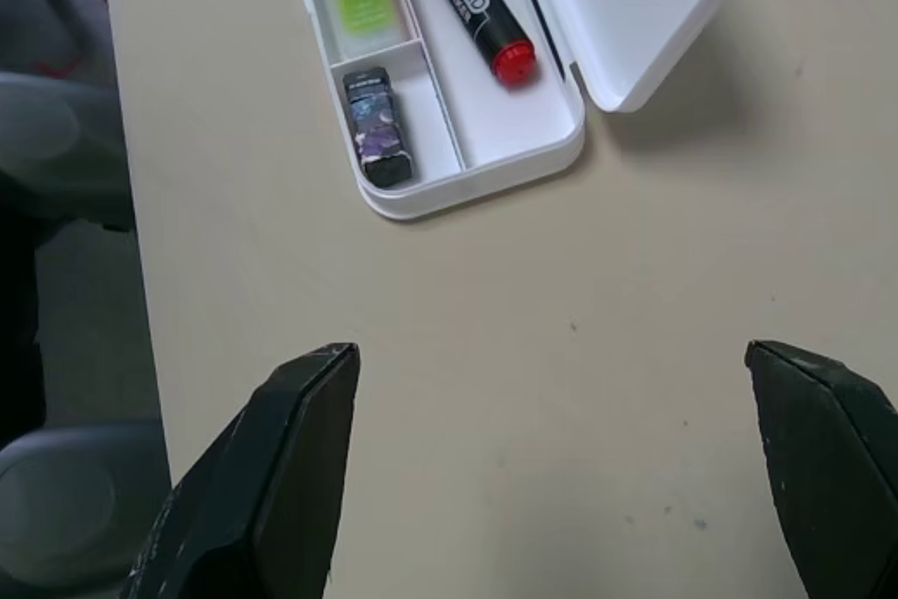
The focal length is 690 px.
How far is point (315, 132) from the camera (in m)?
0.263
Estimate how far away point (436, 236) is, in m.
0.248
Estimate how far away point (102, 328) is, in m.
1.056
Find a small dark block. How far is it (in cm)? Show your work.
Pixel: (376, 127)
Edge pixels: (352, 136), (400, 122)
Span in the image = √((400 − 352)² + (136 − 122)²) = 50 px
Actual span ≈ 1.8 cm
Distance from the camera = focal length × actual span ÷ span in the image = 690 × 1.8 ÷ 50 = 24.8 cm
